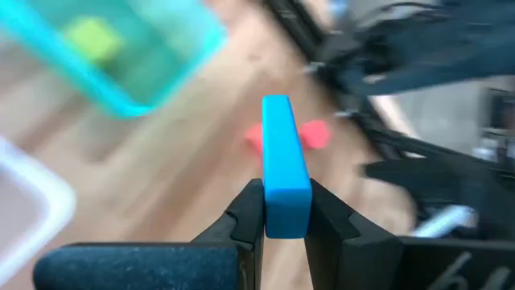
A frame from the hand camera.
- the blue bar est. width: 15 mm
- the blue bar camera distance: 95 mm
